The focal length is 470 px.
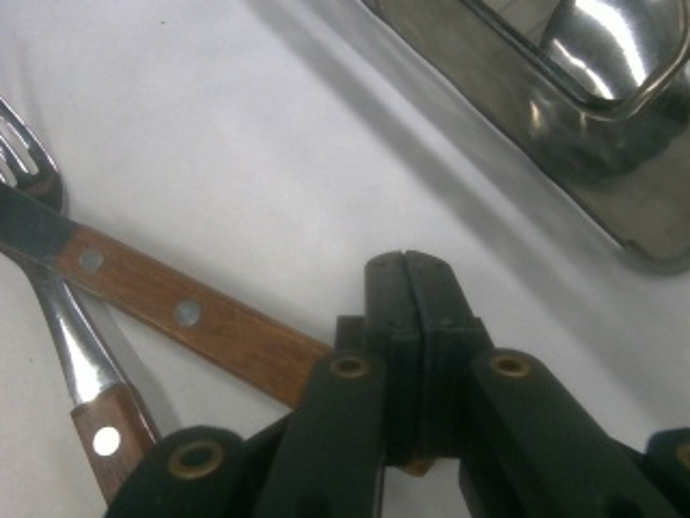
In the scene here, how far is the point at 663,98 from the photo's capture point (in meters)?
0.071

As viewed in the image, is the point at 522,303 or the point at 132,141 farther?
the point at 132,141

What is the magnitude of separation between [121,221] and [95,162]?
2.0cm

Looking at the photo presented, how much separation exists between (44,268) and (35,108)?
51mm

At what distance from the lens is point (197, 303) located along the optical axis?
0.106m

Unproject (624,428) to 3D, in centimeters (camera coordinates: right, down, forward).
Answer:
(6.2, 3.7, 10.0)

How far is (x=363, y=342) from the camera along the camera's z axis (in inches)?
3.19

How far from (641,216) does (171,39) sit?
13.2cm

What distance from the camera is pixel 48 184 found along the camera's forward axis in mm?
127

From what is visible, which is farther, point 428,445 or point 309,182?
point 309,182

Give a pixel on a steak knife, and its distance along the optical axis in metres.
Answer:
(173,314), 0.106 metres

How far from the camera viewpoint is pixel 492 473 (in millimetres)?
62

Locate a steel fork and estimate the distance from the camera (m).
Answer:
(80, 352), 0.116 m

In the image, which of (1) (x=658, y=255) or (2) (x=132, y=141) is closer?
(1) (x=658, y=255)

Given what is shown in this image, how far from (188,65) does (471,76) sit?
7.9 centimetres

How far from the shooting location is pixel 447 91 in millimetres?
124

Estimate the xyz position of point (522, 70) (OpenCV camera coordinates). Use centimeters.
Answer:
(3.7, -3.9, 9.5)

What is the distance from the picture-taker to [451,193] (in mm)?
118

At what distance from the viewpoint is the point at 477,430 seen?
0.216 feet
